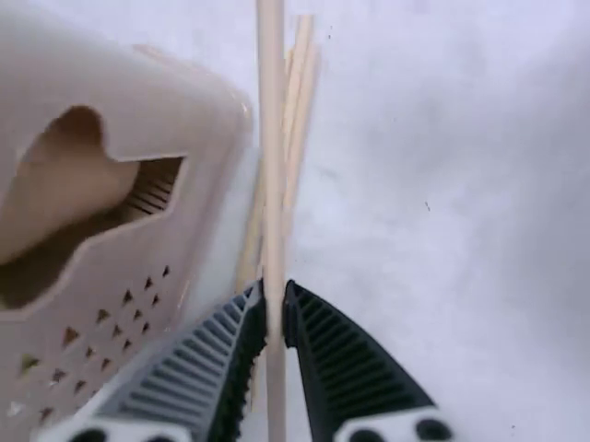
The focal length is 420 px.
The z-distance from the camera to pixel (248, 208) is 0.208 m.
Of pixel (422, 188) and pixel (319, 346), the more distant from the viewpoint is pixel (422, 188).
Seen from the camera, pixel (392, 111) lies at a depth of 0.187 m.
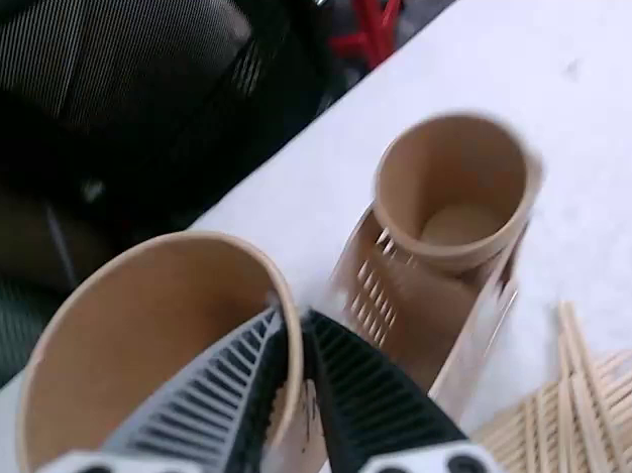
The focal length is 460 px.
The z-distance from the camera to pixel (425, 136) is 0.244 m.
Of the slotted cream basket at (396, 308) and pixel (541, 54), the more distant from the viewpoint is pixel (541, 54).
Seen from the camera, pixel (551, 190) lies at a depth of 0.364 m.
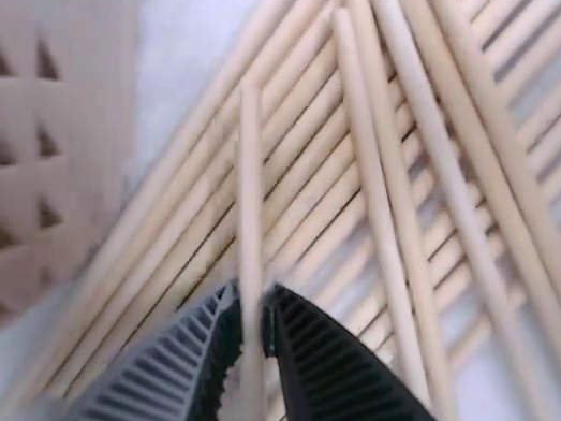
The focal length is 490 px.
The z-distance from the camera to the single chopstick at (250, 189) is 0.126 m.
Seen from the camera, pixel (217, 52) lies at a depth of 0.127 m.
